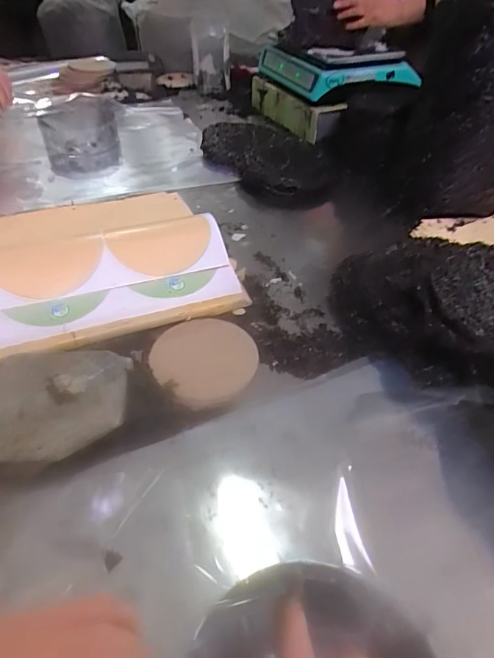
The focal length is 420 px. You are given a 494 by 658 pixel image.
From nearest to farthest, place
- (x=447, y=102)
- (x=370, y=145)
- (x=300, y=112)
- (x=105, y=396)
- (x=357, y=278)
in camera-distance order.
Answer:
1. (x=105, y=396)
2. (x=357, y=278)
3. (x=447, y=102)
4. (x=370, y=145)
5. (x=300, y=112)

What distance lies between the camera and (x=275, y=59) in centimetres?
109.3

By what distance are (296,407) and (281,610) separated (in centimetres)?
23.2

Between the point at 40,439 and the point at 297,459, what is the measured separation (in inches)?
10.59

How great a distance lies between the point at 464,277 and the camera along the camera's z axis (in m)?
0.514

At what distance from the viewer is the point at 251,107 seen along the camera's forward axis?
49.60 inches

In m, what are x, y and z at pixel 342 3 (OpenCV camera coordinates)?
(0.226, -0.775, 1.009)

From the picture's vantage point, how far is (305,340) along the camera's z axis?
59.3 centimetres

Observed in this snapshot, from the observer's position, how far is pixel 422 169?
780 mm

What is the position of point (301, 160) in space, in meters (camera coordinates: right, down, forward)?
(0.120, -0.370, 0.931)

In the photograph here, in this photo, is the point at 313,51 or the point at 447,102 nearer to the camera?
the point at 447,102

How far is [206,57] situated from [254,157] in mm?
643

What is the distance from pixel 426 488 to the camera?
450 millimetres

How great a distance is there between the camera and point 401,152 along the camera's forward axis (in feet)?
2.840

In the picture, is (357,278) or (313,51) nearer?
(357,278)

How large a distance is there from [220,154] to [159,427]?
2.401 feet

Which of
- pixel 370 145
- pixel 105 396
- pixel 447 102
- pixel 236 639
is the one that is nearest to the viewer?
pixel 236 639

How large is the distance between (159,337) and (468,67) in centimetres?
62.9

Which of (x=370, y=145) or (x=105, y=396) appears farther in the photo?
(x=370, y=145)

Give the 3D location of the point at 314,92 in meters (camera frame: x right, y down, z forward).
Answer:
(0.162, -0.561, 1.009)

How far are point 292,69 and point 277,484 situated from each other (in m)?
1.004

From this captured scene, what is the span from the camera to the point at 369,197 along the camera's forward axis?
907 millimetres

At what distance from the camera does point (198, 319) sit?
1.960ft
